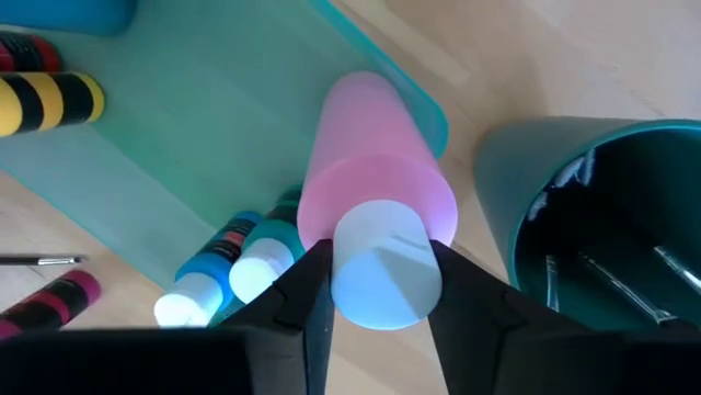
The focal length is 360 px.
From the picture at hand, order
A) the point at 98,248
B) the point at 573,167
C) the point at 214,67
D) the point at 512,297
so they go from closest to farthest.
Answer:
the point at 512,297, the point at 573,167, the point at 214,67, the point at 98,248

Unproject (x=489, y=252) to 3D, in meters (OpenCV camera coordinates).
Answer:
(0.101, 0.042, 0.255)

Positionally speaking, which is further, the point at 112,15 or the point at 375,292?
the point at 112,15

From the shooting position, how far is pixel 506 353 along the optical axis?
5.9cm

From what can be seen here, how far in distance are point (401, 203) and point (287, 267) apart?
83 millimetres

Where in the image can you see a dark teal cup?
(597,209)

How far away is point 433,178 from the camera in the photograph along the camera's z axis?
10.7 cm

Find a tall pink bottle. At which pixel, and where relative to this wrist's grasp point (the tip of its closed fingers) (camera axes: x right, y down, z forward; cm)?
[367,165], offset (-0.5, -2.7, -0.4)

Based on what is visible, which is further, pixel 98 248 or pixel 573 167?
pixel 98 248

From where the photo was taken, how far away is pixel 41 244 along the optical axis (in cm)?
29.1

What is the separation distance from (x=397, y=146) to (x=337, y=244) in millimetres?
39

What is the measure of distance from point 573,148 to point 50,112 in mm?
263

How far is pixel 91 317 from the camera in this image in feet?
1.024

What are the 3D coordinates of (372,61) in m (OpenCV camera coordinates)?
(0.015, -0.082, 0.220)

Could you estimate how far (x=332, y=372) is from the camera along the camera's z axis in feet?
1.006

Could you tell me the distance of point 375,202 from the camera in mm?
97

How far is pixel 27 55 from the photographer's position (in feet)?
0.710

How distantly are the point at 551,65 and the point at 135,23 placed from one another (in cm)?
26.1

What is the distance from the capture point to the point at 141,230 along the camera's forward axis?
0.910 ft
